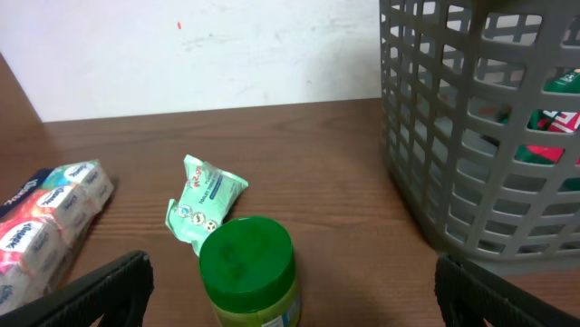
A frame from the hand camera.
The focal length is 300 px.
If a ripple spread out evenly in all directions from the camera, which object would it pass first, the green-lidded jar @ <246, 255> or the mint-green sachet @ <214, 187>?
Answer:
The green-lidded jar.
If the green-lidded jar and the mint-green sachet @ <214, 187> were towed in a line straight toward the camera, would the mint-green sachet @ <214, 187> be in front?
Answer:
No.
